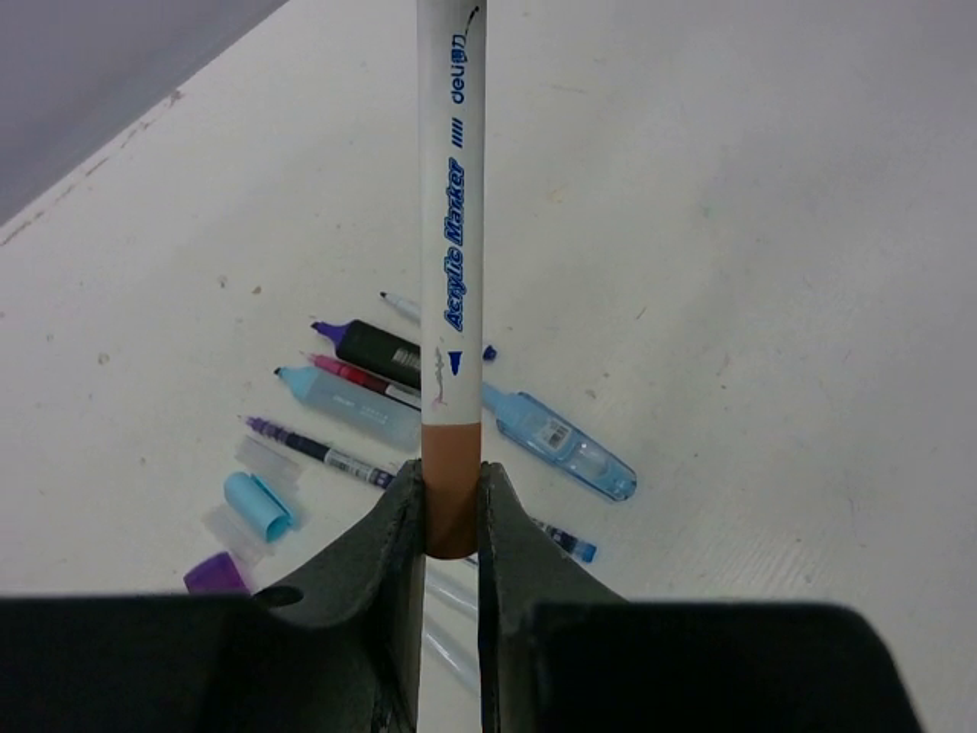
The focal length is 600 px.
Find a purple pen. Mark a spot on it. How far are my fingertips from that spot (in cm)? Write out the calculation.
Where the fingertips would meet: at (465, 469), depth ≈ 14.8 cm
Purple pen: at (364, 344), depth ≈ 35.9 cm
Ahead = object depth - fingertip depth = 35.9 - 14.8 = 21.1 cm
Right of the fingertips ≈ -7.3 cm
Down from the fingertips ≈ -4.0 cm
Straight-line distance = √(ahead² + right² + down²) = √(21.1² + (-7.3)² + (-4.0)²) = 22.7 cm
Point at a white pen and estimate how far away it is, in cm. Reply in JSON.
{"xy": [405, 306], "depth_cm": 37.7}
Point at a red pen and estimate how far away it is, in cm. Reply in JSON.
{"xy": [330, 365], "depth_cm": 36.3}
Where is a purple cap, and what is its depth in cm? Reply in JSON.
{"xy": [216, 576], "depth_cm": 31.2}
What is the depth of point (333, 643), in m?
0.047
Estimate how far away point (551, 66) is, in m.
0.467
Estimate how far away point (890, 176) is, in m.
0.400
